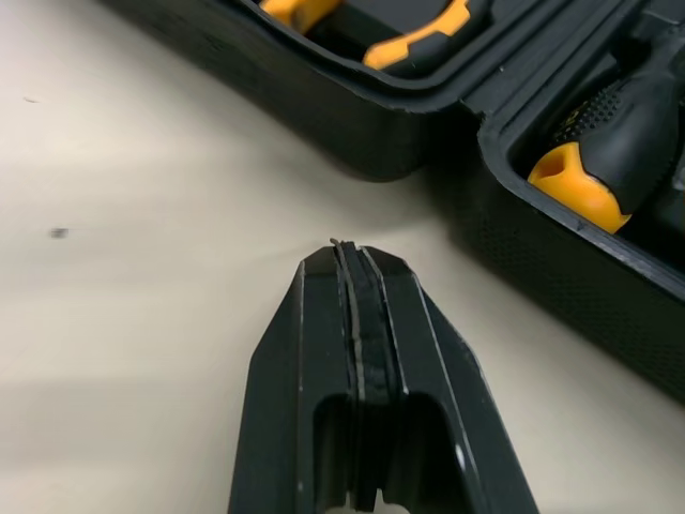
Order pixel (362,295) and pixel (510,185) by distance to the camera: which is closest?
pixel (362,295)
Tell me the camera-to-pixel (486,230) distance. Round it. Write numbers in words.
eleven centimetres
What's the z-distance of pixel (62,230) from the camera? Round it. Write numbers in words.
twelve centimetres
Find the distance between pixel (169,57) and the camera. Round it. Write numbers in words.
fifteen centimetres
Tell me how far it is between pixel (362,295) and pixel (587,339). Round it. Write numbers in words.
seven centimetres
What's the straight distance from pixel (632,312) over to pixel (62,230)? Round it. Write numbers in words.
fifteen centimetres
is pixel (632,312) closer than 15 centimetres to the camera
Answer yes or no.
yes
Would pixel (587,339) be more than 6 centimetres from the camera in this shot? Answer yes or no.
yes
